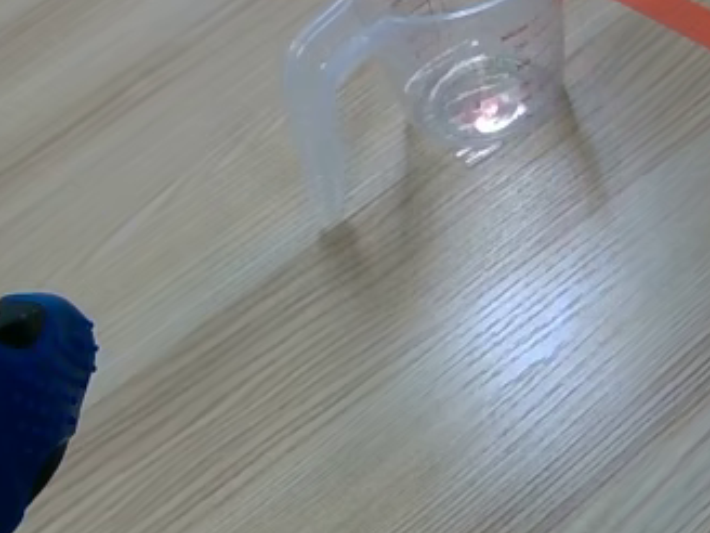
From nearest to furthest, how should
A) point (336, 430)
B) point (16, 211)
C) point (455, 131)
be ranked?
1. point (336, 430)
2. point (455, 131)
3. point (16, 211)

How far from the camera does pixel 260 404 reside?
0.339 meters

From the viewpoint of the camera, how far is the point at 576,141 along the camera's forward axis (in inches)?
14.65

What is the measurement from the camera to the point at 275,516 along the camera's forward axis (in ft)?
1.014

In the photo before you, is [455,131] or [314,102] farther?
[455,131]

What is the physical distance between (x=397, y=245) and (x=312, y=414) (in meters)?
0.083

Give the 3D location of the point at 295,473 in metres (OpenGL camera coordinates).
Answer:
(-0.022, -0.078, -0.318)

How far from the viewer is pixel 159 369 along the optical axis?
364mm

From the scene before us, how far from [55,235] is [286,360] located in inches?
6.28

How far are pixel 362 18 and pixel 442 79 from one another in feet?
0.131

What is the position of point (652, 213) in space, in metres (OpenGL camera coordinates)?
(0.119, 0.021, -0.340)

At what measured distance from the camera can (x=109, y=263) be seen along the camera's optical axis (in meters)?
0.409

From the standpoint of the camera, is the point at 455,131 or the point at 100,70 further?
the point at 100,70

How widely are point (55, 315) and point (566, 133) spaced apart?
0.311 metres

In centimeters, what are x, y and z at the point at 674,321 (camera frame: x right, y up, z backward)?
(11.7, -2.0, -31.1)

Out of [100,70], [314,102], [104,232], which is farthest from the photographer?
[100,70]

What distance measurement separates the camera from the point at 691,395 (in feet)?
0.960

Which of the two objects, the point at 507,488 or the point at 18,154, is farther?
the point at 18,154

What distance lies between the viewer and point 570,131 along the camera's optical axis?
37.7 centimetres

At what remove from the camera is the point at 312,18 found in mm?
476

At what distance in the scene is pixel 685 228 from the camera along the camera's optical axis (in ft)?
1.090

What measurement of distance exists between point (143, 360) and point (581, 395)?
0.606 feet

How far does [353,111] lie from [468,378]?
16.1cm
